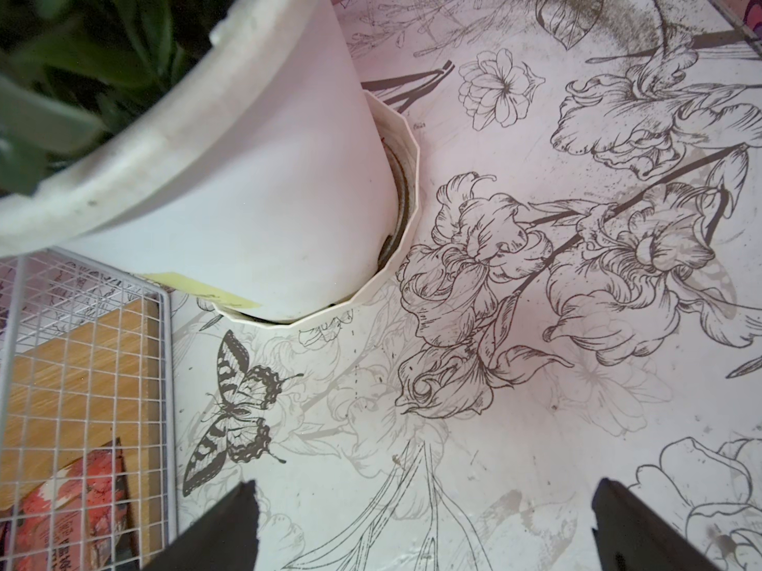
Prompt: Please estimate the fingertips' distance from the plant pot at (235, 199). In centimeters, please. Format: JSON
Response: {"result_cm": 10.6}

